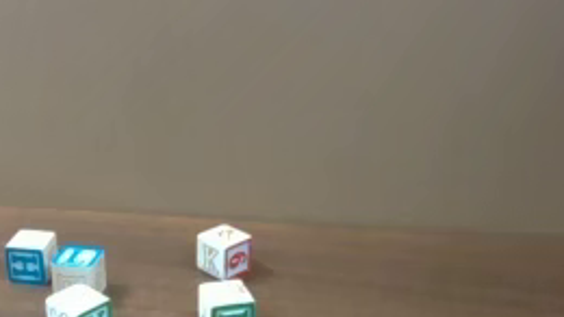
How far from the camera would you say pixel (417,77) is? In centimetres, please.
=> About 59.8 cm.
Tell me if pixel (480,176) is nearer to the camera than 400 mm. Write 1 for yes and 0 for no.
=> 0
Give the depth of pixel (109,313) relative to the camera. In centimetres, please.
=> Approximately 43.6 cm.
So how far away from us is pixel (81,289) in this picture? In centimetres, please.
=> 44.0 cm, roughly.
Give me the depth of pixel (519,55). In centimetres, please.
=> I'd estimate 59.1 cm.
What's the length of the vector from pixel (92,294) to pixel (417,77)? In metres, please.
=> I get 0.318 m.
